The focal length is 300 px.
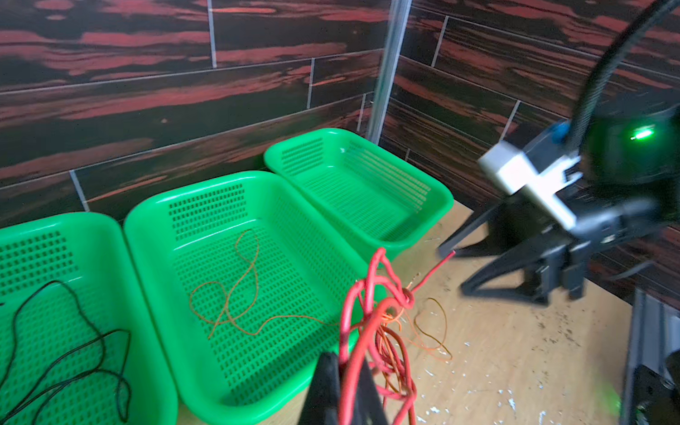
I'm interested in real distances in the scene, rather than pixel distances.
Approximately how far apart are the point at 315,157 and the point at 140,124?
1.300 feet

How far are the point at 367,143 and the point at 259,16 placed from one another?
353 mm

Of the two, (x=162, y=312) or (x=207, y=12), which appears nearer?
(x=162, y=312)

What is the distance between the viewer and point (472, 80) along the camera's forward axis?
716 mm

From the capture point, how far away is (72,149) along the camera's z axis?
42.5 centimetres

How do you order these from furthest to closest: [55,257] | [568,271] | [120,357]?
[55,257], [120,357], [568,271]

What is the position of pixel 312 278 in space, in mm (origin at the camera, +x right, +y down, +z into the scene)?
(-46, 106, 538)

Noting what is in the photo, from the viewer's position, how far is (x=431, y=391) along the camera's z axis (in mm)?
444

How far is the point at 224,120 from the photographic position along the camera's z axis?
570mm

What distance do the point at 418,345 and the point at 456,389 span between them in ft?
0.24

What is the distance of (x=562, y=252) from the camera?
25.4 centimetres

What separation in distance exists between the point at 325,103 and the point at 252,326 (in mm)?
517

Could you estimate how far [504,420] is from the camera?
0.43 meters

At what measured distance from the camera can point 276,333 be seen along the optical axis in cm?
46.2

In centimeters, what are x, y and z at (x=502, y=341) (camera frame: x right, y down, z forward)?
(27.1, 20.0, 52.0)

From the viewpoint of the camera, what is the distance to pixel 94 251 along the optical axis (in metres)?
0.46

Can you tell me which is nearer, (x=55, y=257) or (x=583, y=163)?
(x=583, y=163)

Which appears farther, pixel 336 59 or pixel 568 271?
pixel 336 59

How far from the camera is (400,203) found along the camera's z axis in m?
0.73

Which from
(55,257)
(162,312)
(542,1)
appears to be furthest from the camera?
(542,1)

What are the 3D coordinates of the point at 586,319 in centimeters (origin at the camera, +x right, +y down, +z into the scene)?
(46.0, 18.5, 57.9)

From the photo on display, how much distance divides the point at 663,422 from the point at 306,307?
49.6cm

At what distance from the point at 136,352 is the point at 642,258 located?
0.90 m
